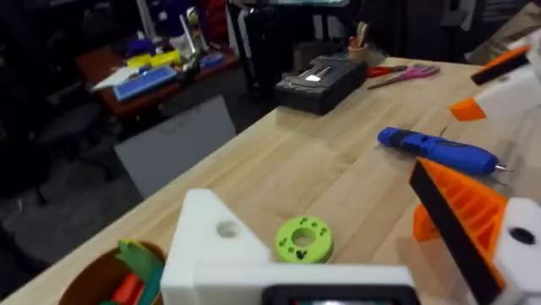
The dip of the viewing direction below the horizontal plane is 35°.
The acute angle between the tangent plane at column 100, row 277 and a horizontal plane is 81°.
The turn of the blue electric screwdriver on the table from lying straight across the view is 49°.
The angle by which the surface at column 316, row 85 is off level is 1°.
